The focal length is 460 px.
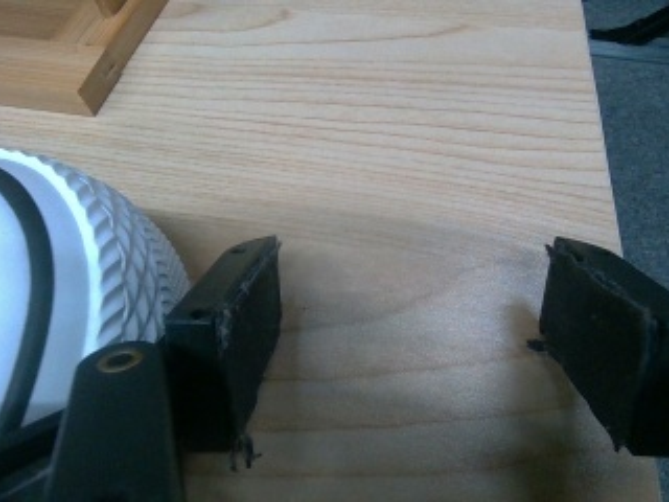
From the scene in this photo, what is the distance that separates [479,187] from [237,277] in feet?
0.256

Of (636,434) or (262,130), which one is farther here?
(262,130)

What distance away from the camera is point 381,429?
0.096m

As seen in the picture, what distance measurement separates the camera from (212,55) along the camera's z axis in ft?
0.522

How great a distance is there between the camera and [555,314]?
8.3cm

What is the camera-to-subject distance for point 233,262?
8.2 centimetres

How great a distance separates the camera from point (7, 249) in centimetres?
6.9

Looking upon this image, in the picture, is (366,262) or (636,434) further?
(366,262)

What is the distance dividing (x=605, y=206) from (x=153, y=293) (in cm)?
11.4

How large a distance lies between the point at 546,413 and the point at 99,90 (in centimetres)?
15.6

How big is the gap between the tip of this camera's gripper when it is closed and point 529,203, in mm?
44

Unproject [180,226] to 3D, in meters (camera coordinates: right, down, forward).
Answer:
(-0.041, -0.006, 0.125)

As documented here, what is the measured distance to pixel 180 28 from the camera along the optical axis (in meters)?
0.168

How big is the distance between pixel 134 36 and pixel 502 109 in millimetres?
127

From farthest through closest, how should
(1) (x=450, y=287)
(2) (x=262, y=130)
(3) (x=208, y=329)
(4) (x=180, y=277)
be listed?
(2) (x=262, y=130)
(1) (x=450, y=287)
(4) (x=180, y=277)
(3) (x=208, y=329)

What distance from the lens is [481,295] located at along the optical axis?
0.109 metres

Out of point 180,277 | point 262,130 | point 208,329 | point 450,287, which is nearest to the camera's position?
point 208,329

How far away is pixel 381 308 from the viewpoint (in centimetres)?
10.9

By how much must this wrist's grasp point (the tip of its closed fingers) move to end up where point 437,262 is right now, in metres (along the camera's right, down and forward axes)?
(0.010, -0.005, 0.003)

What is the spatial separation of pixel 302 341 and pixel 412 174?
0.186 ft

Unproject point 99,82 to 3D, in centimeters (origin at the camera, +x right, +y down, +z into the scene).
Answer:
(-7.4, -5.3, 14.7)

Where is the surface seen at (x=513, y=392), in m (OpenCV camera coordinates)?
(0.040, 0.031, 0.097)

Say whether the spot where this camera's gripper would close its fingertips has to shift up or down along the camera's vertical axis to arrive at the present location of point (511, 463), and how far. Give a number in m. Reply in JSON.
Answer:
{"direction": "down", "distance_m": 0.035}

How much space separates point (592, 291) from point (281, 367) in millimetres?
66

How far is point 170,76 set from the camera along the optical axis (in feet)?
0.508

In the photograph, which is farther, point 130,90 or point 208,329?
point 130,90

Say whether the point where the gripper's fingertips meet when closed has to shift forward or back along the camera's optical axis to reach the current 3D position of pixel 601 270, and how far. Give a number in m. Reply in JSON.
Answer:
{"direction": "back", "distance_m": 0.039}
